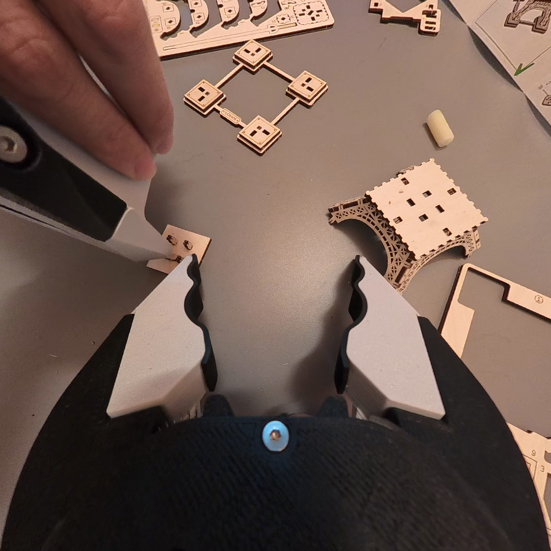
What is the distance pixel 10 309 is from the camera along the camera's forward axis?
0.482ft

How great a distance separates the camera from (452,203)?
0.415ft

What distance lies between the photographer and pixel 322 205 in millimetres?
162

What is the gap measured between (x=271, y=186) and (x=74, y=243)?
0.464 feet

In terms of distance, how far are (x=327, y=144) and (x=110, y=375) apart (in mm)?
189

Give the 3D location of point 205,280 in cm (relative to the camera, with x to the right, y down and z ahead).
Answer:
(-4.5, 0.3, 15.0)

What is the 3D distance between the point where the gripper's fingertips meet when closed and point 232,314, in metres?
0.048

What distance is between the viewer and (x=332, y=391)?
0.131 metres

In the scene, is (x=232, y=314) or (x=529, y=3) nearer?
(x=232, y=314)

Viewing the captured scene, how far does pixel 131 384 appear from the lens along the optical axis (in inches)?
2.49

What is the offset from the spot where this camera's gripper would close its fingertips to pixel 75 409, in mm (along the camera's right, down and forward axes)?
(-50, 48, -95)

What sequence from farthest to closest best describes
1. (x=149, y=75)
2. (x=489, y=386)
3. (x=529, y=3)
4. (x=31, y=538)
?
(x=529, y=3) → (x=489, y=386) → (x=149, y=75) → (x=31, y=538)

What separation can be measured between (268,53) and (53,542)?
0.280 meters

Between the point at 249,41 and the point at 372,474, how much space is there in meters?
0.286

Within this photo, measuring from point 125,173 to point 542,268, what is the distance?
0.235 m

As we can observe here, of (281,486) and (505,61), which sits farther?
(505,61)

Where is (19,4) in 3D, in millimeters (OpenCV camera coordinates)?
(-54, -57, 49)

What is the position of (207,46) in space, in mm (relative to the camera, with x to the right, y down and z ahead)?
(-59, -199, 201)

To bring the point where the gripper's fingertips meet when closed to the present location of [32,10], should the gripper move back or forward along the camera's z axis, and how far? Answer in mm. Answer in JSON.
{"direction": "back", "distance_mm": 102}

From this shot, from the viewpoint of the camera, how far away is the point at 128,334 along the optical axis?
0.078 meters

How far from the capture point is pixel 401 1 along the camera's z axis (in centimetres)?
21.4

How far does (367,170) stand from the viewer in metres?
0.169

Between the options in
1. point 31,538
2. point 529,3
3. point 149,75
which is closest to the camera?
point 31,538

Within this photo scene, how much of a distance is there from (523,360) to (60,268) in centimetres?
29.1

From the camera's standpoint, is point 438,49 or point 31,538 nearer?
point 31,538

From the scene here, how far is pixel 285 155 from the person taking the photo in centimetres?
17.4

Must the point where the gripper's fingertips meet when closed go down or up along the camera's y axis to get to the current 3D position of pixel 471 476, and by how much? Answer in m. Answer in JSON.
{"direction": "down", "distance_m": 0.056}
